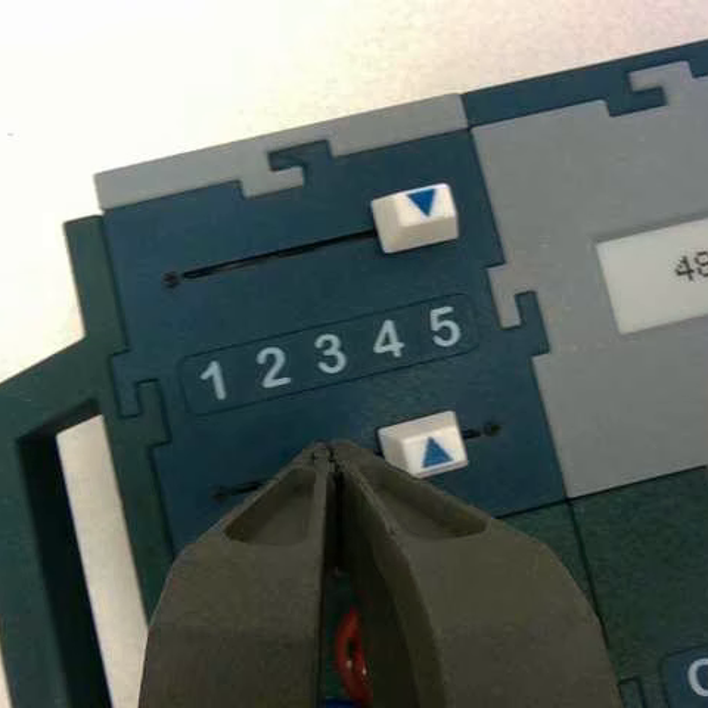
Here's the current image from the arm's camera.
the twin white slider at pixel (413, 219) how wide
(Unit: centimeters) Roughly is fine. Best guess: 2 centimeters.
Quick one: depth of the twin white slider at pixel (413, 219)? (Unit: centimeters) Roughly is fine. 15 centimeters or so.
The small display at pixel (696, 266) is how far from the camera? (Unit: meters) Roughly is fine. Somewhere near 0.17 meters.
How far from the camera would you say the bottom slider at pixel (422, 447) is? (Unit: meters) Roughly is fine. Maybe 0.15 meters.
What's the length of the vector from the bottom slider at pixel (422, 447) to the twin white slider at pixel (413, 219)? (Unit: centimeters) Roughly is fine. I'd say 5 centimeters.
